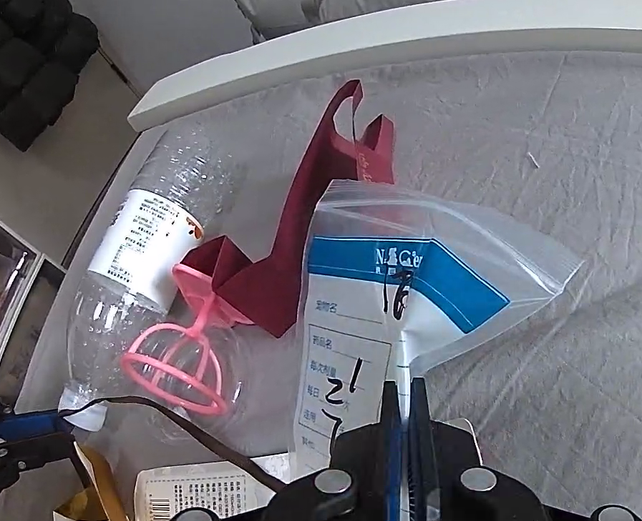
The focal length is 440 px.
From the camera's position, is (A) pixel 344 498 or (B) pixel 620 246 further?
(B) pixel 620 246

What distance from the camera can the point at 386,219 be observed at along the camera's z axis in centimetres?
13.4

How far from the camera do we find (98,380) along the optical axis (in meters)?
0.241

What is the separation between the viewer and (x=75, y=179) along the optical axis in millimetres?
1442

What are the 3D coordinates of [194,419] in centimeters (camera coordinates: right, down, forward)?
(-7.2, 8.5, 22.5)

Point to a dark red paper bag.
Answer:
(294, 238)

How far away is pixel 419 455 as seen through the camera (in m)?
0.084

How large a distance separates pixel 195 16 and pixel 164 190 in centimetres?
127.5

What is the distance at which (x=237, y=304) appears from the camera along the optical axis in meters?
0.205

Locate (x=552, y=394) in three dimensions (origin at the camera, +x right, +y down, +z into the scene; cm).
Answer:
(8.6, 5.0, 14.4)

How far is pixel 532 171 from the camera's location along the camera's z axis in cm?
20.0

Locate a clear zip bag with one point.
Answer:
[409, 312]

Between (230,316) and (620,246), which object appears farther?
(230,316)

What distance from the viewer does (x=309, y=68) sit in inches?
12.92

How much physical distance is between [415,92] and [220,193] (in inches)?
5.82

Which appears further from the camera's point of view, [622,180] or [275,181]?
[275,181]

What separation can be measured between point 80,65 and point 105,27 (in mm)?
242

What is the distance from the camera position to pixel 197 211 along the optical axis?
0.280 metres

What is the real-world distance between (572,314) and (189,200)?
228mm
